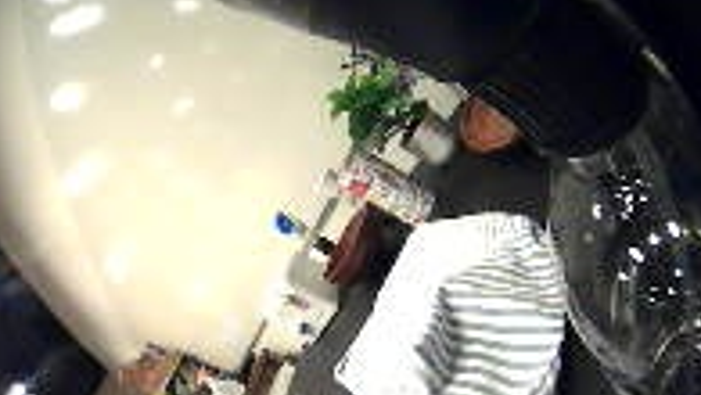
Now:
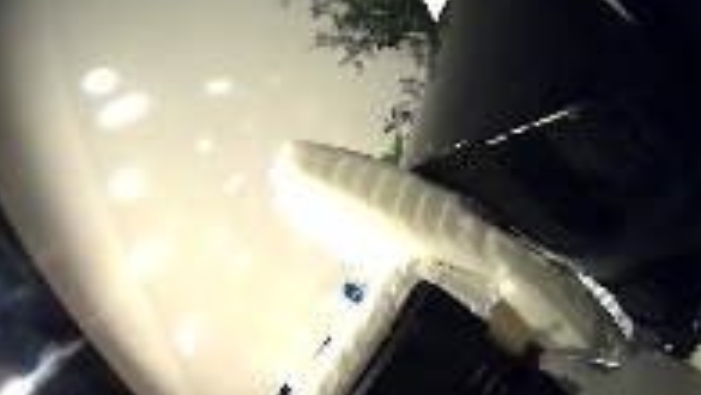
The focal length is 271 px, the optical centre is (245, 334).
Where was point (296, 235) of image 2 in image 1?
[238, 164]
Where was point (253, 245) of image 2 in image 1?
[193, 170]
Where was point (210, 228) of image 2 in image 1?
[150, 147]
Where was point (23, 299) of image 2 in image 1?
out of view
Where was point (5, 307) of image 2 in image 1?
out of view
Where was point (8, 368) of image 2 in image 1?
out of view
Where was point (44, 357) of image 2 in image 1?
out of view
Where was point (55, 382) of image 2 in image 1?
out of view
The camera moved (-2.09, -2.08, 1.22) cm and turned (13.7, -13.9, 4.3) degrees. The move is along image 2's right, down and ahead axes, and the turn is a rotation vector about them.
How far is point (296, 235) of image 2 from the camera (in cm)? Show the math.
In image 1: (238, 164)
Lens distortion: too large to triangulate
Estimated depth ≈ 87.1 cm
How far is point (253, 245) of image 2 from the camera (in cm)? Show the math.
In image 1: (193, 170)
Lens distortion: too large to triangulate
Estimated depth ≈ 98.5 cm
